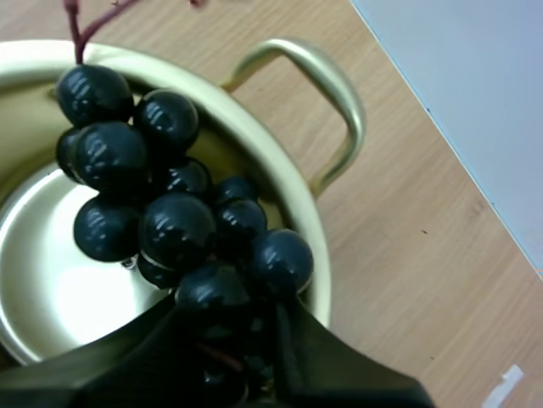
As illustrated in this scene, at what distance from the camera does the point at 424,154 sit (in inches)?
8.63

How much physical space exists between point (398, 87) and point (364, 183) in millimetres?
68

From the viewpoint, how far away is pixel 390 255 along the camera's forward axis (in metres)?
0.211

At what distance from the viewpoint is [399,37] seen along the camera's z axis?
212mm

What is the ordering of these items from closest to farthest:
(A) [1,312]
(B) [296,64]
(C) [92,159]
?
(C) [92,159] → (B) [296,64] → (A) [1,312]

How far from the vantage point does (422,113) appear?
0.220 metres

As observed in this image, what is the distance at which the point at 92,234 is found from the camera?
0.298 feet

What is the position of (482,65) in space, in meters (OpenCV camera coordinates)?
(0.146, -0.099, 0.228)

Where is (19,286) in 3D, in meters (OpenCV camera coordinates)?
(-0.125, 0.039, 0.160)

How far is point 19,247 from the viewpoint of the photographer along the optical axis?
16.0 centimetres

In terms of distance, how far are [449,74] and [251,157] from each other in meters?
0.180

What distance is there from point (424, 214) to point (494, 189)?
0.193ft

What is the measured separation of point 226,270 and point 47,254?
0.122 metres

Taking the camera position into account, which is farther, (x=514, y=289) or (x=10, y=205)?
(x=514, y=289)

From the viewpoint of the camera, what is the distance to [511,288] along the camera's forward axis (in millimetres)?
236

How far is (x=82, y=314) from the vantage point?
168 millimetres

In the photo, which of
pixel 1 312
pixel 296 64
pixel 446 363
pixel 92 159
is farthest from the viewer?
pixel 446 363

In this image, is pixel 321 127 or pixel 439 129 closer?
pixel 321 127

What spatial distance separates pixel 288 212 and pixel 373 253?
4.38 inches

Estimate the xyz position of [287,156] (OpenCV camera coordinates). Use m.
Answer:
(0.005, -0.018, 0.116)

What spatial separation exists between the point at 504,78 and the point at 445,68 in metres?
0.051

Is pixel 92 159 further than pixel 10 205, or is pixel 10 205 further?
pixel 10 205

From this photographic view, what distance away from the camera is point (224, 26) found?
18.7 cm
